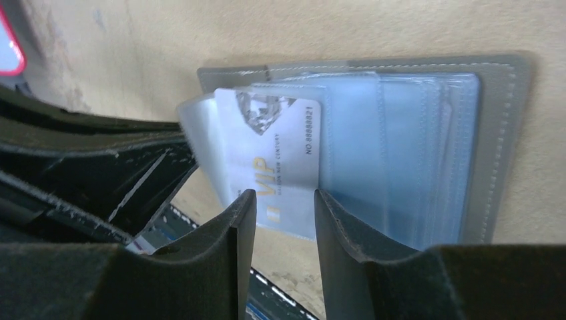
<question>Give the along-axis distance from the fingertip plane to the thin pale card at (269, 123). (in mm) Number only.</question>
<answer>24</answer>
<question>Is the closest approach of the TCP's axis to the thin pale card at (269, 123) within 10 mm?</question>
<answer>no</answer>
